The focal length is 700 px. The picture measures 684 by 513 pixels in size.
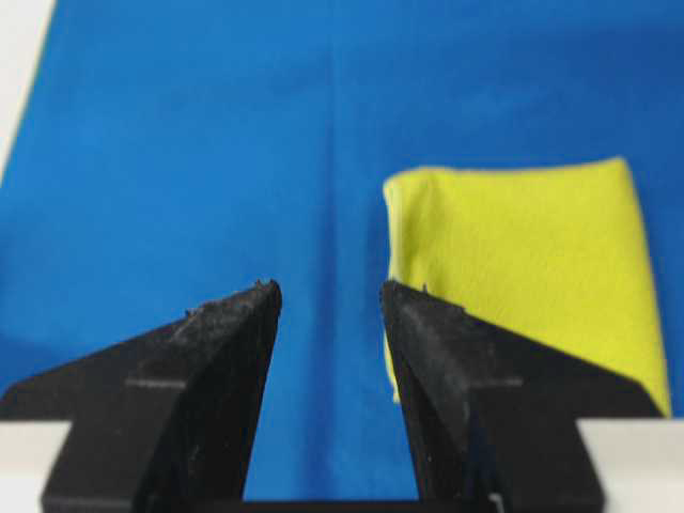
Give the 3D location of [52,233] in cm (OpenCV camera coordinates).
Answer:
(-19.2, -2.2, 46.9)

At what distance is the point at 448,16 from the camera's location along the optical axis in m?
0.516

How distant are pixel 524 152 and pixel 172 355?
394 mm

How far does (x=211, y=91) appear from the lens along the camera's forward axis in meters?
0.510

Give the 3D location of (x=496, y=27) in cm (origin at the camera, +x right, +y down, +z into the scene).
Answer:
(11.6, -17.4, 50.6)

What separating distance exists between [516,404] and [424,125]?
0.411 m

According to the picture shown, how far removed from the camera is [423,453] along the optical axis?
0.395 feet

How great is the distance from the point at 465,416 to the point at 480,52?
45.3cm

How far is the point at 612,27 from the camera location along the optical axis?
19.41 inches

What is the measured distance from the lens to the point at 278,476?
0.376 meters

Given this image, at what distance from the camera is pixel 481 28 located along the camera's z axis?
0.507 metres

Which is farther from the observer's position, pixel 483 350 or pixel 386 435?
pixel 386 435

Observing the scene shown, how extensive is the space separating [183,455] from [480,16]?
0.489m

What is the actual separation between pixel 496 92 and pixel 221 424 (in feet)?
1.345

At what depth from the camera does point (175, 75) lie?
1.709 ft

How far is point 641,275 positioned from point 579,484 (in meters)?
0.343

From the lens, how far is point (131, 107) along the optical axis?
0.511 metres

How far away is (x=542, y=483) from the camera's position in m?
0.076

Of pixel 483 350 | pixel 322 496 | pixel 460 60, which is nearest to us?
pixel 483 350

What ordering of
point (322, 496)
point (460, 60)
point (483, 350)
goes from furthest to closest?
point (460, 60)
point (322, 496)
point (483, 350)

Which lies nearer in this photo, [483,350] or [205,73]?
[483,350]

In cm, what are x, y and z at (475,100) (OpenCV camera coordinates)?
(9.4, -11.4, 47.8)

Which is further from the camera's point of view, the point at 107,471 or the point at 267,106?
the point at 267,106
